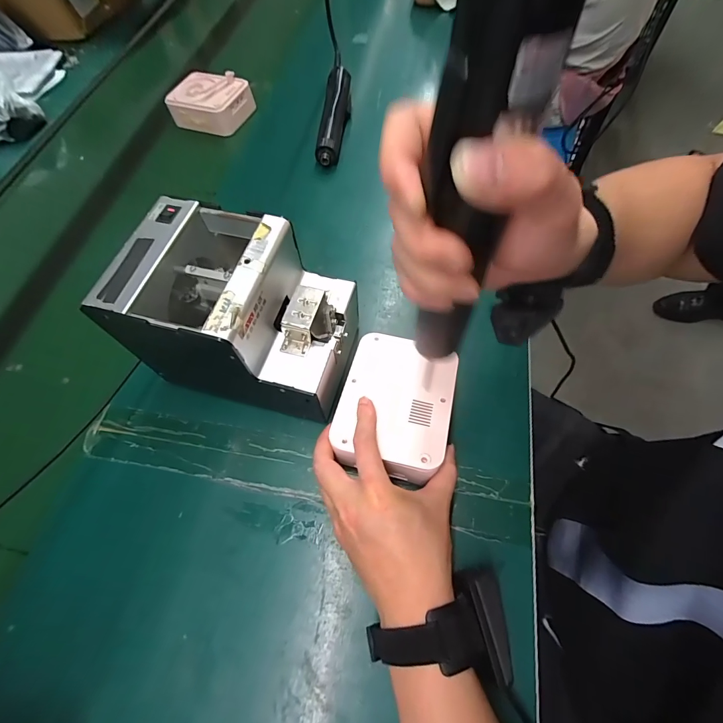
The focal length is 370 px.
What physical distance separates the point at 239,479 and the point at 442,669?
0.742 ft

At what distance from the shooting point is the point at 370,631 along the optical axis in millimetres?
273

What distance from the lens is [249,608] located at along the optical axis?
0.307 metres

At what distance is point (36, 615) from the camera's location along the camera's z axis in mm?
318

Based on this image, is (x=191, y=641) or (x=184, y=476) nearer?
(x=191, y=641)

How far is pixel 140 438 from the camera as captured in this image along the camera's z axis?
0.380m

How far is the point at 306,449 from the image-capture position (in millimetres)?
368

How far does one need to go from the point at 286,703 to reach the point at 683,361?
142.5 centimetres

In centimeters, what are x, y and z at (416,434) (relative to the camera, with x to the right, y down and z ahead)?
(4.6, 6.2, 31.2)

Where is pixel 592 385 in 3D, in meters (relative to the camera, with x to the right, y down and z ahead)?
(0.781, 0.080, 1.247)

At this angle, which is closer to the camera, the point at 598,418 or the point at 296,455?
the point at 296,455

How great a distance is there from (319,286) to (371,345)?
7.7 cm

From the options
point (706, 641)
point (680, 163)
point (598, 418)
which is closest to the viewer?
point (706, 641)

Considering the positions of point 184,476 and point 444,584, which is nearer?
point 444,584

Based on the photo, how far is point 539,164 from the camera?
0.129 meters

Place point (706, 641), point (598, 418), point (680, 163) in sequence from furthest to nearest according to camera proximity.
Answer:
point (598, 418) → point (680, 163) → point (706, 641)

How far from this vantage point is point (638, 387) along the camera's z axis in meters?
1.209

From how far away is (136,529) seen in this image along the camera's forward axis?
34.6 cm

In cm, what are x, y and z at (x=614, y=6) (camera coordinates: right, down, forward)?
(51.1, -71.6, 74.6)

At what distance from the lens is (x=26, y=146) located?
667mm

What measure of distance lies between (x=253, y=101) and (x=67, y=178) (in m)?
0.398

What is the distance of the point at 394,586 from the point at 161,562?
0.719ft

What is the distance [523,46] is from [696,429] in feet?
4.730
